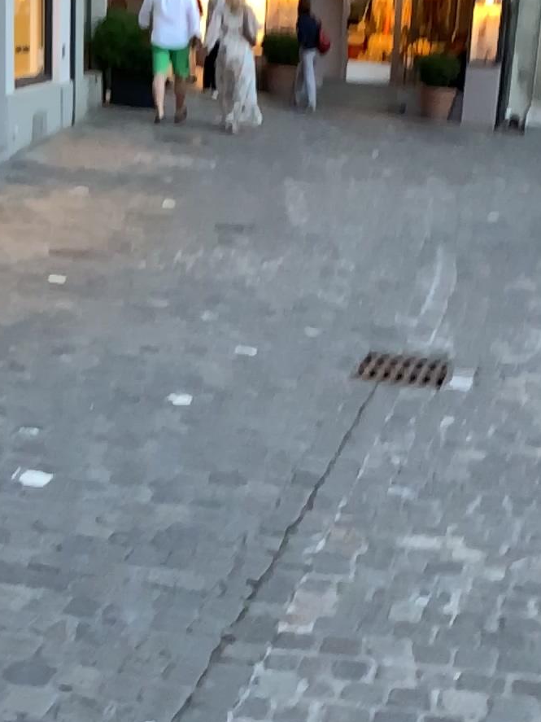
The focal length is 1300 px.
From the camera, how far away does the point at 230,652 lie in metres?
2.81

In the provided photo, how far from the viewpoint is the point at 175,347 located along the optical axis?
15.8ft

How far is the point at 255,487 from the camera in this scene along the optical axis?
3798 mm

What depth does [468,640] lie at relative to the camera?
2.88 meters

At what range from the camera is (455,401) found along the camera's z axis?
4589 mm

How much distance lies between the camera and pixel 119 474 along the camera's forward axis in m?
3.80

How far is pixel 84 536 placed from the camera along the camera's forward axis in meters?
3.35
